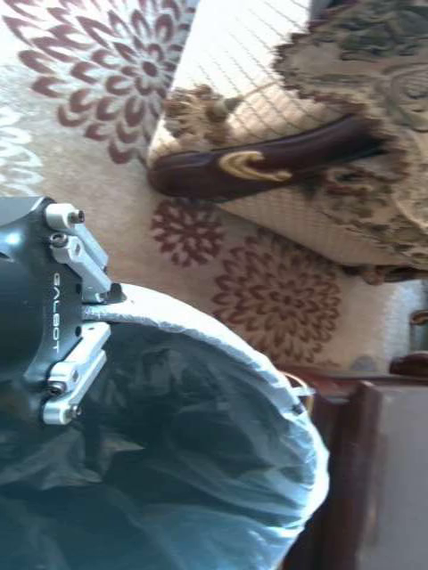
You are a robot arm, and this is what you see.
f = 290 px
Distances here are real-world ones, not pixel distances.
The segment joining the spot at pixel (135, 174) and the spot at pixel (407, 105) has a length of 57.8 cm.
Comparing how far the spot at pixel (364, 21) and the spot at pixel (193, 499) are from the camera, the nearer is the spot at pixel (193, 499).
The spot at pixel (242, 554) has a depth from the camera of 18.8 cm.
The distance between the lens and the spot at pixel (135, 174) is 77.8 cm.
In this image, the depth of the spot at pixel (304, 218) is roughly 84.3 cm.
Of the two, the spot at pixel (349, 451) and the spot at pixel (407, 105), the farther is the spot at pixel (349, 451).
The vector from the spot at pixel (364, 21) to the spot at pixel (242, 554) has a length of 47.4 cm.
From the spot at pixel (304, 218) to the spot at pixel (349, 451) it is 62.5 cm.
